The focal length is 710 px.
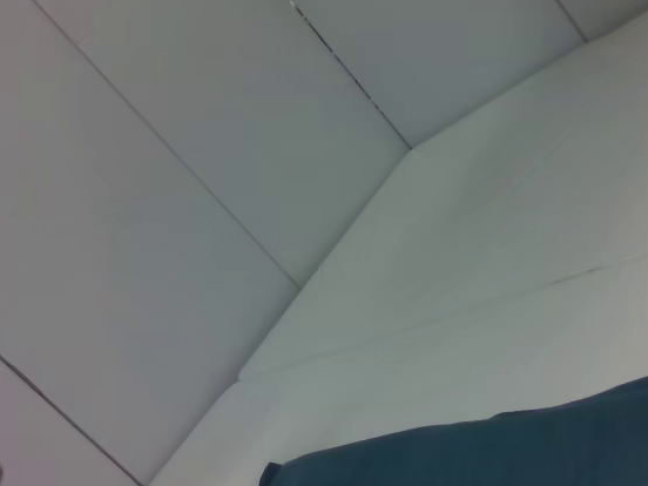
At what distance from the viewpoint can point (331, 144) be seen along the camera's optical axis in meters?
1.29

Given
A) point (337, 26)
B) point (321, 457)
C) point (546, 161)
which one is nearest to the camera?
point (321, 457)

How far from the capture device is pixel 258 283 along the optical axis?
112.3 cm

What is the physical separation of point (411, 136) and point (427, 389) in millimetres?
853

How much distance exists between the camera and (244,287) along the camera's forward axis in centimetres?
110.7

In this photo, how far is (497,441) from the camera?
17.53 inches

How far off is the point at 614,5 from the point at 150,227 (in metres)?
0.72

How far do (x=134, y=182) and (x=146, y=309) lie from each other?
19.1 centimetres

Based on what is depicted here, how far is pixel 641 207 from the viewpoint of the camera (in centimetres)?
56.7

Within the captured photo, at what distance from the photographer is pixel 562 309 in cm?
52.8

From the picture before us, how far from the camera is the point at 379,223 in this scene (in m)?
1.12

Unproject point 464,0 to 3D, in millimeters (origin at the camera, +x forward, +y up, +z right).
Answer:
(1109, 373, 216)

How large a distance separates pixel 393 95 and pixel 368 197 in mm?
195

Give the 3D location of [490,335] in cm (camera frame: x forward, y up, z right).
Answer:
(57.7, -7.5, 13.5)

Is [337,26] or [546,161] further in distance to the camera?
[337,26]

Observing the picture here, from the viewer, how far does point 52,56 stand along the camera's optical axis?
1.04 meters

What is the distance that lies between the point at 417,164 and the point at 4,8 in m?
0.69

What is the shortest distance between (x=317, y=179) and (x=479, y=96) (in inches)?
12.16

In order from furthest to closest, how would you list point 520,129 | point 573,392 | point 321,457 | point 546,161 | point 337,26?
point 337,26 → point 520,129 → point 546,161 → point 321,457 → point 573,392

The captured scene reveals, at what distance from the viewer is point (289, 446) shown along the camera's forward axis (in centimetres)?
69.6

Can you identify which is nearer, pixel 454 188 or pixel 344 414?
pixel 344 414

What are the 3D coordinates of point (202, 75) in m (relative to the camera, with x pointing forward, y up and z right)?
(1.176, 0.274, -0.199)
